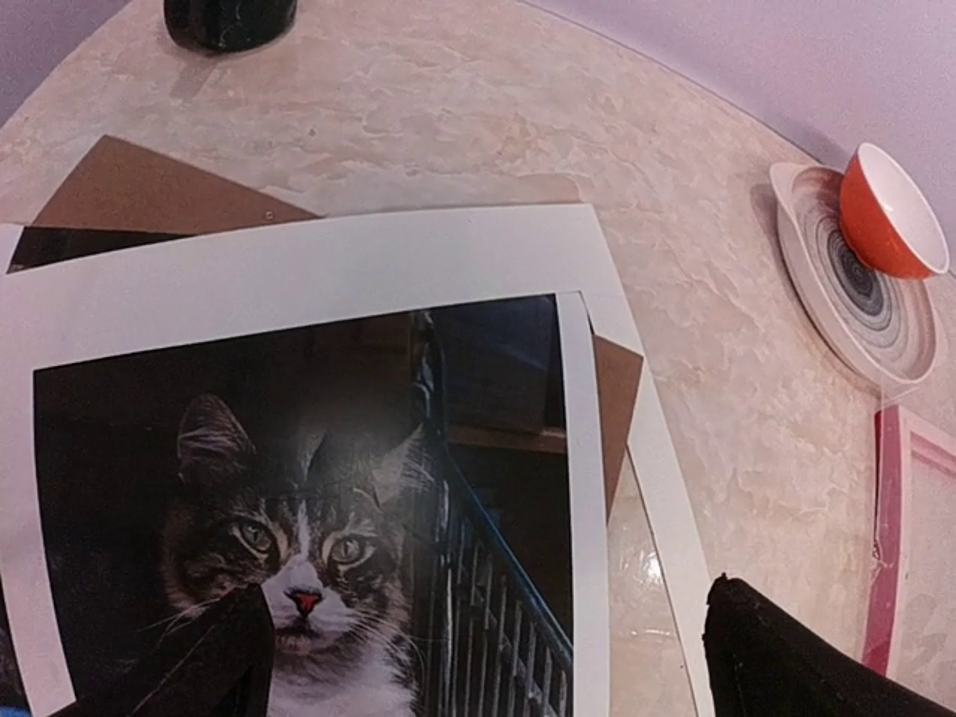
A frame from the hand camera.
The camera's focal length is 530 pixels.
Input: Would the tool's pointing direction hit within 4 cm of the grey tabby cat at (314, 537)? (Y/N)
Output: N.
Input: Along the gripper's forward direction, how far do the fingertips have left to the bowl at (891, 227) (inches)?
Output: About 8.7 in along the axis.
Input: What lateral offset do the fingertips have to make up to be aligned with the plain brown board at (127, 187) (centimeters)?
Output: Maybe 17.1 cm left.
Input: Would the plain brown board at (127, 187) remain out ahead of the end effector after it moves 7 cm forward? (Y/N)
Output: Y.
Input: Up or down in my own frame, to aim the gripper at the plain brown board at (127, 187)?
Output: Go up.
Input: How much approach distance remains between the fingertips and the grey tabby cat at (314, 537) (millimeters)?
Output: Approx. 72 mm.
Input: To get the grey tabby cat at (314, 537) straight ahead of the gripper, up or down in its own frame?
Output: Shift down.
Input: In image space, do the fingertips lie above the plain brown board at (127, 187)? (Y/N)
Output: N.
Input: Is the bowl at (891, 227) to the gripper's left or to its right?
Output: Confirmed: right.
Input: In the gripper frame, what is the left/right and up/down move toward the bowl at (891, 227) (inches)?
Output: Shift 10.9 in right and 1.8 in up.
